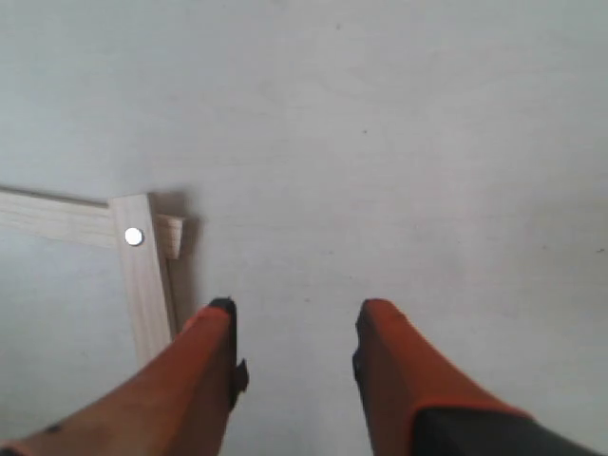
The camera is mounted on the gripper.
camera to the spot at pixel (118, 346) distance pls approx. 22.0 centimeters
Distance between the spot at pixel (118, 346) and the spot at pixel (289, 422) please approx. 8.6 centimeters
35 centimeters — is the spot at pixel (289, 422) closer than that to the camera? yes
